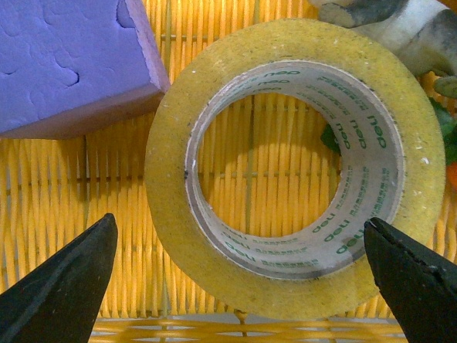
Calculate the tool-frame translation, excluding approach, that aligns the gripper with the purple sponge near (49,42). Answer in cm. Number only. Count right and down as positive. -6, -5
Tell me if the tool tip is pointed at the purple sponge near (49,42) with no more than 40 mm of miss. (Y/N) N
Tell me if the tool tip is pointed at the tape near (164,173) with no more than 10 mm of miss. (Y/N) N
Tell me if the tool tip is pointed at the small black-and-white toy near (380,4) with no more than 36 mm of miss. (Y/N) N
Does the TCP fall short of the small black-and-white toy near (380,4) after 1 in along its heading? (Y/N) Y
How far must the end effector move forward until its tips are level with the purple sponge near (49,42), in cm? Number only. 3
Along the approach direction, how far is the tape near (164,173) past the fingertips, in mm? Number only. 16
